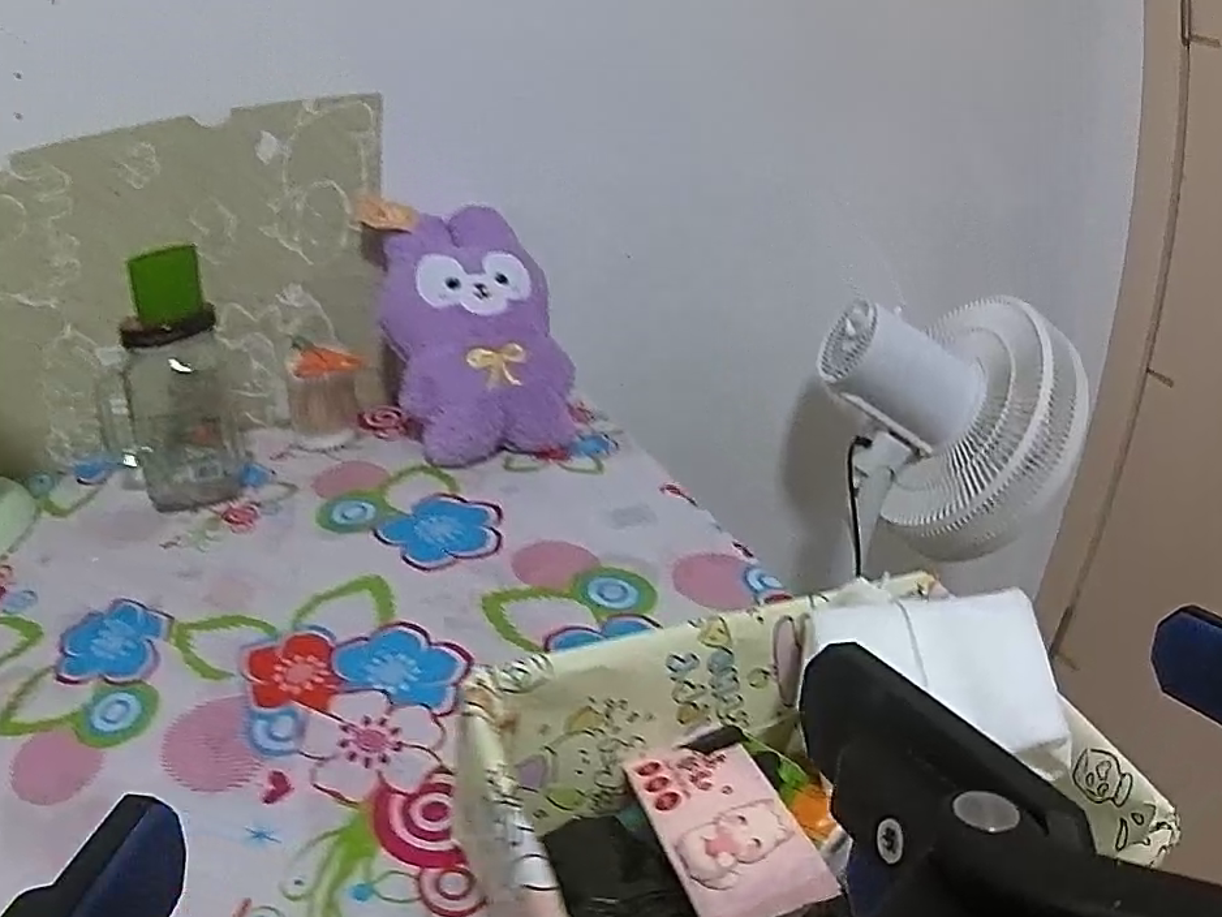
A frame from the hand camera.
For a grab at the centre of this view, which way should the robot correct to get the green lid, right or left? Left
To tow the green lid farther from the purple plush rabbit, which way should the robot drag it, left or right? Left
